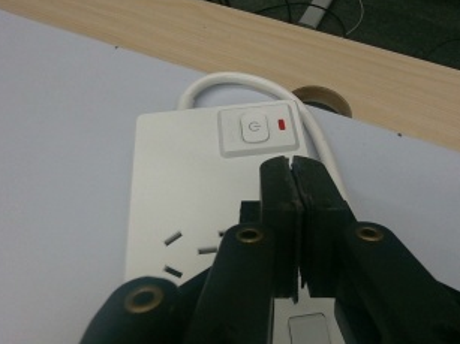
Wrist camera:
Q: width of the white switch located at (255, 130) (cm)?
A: about 1.3 cm
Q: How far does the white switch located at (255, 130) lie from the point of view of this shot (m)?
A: about 0.162 m
